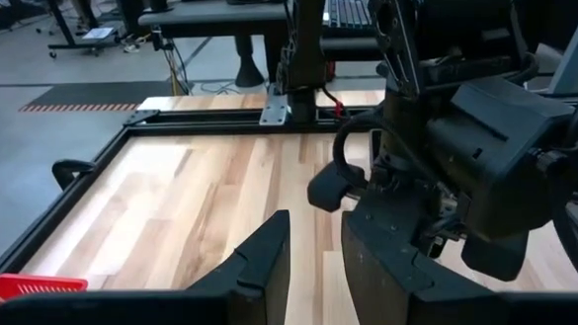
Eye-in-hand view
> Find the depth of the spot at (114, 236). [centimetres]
Somewhere near 45.6 cm.
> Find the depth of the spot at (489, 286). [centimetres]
Somewhere near 35.7 cm.
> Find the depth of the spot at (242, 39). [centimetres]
Somewhere near 265.9 cm.
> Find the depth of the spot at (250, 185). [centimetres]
Somewhere near 52.3 cm.
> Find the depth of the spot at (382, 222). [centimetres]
Somewhere near 23.3 cm.
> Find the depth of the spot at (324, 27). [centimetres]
Somewhere near 86.0 cm.
